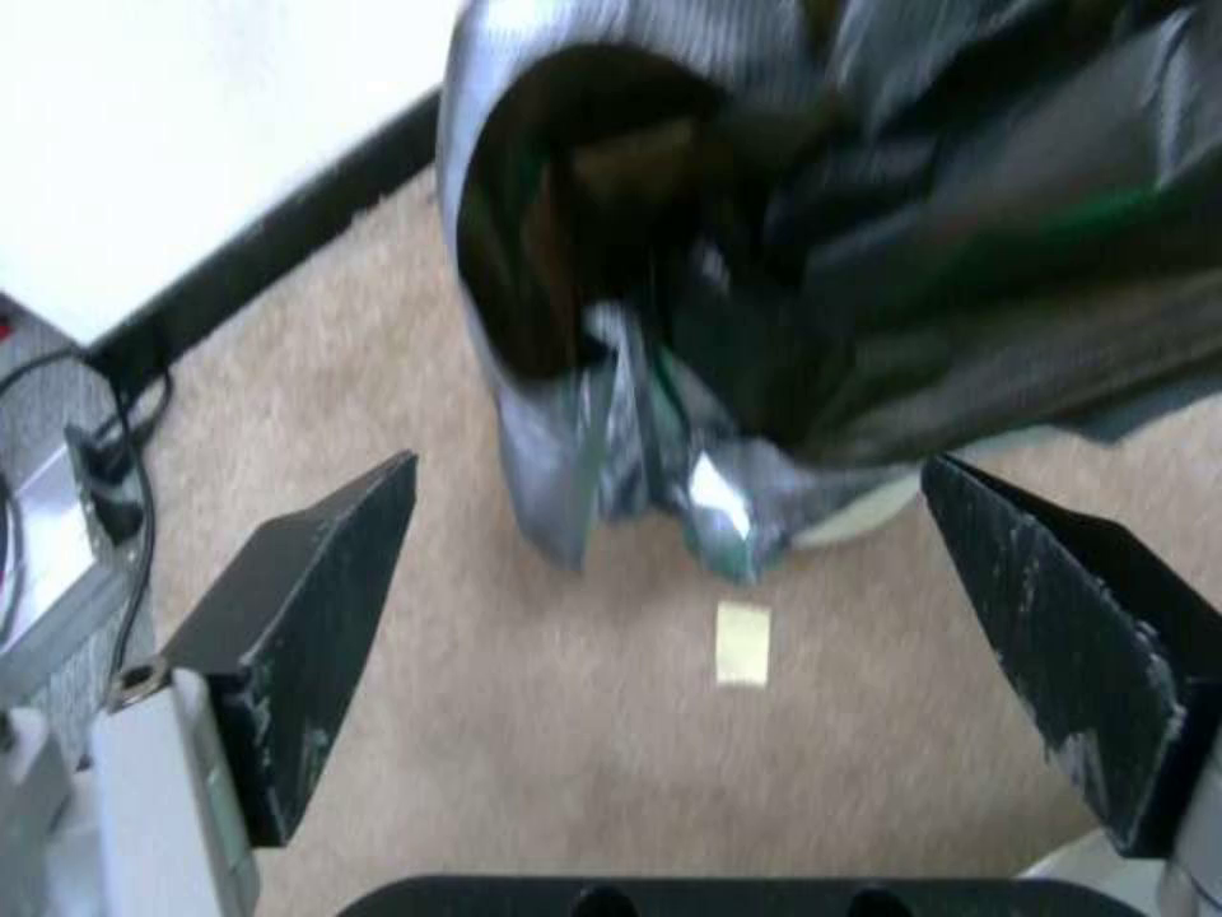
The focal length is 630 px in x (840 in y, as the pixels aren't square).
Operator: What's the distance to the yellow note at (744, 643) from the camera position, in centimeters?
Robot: 42.7 centimeters
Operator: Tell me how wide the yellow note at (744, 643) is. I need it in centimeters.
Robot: 3.7 centimeters
